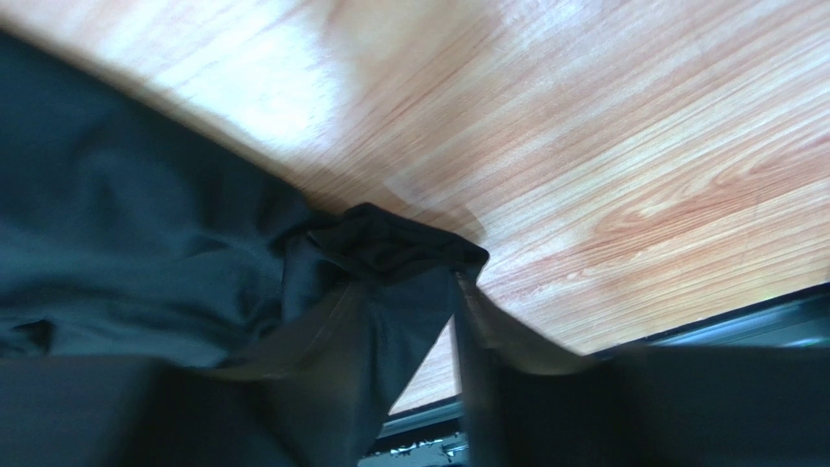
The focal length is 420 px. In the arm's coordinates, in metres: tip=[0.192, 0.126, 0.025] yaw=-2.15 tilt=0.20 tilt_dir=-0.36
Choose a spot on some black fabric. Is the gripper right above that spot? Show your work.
Black fabric: pixel (171, 253)
Where the gripper would land: (408, 276)
Error right in the image ~ -0.085 m
Error up in the image ~ 0.009 m
Image right, in the arm's axes = (cos(yaw), sin(yaw)) = (cos(-2.15), sin(-2.15)) = (-0.547, -0.837)
Image up, in the arm's axes = (-sin(yaw), cos(yaw)) = (0.837, -0.547)
Move = error right * image right + error up * image up = -0.085 * (-0.547, -0.837) + 0.009 * (0.837, -0.547) = (0.054, 0.066) m
Target = tip + move = (0.192, 0.126) + (0.054, 0.066) = (0.246, 0.192) m
Distance to move = sqrt(0.054**2 + 0.066**2) = 0.085 m
Lined up (within 0.02 m)? 0.085 >= 0.02, so no
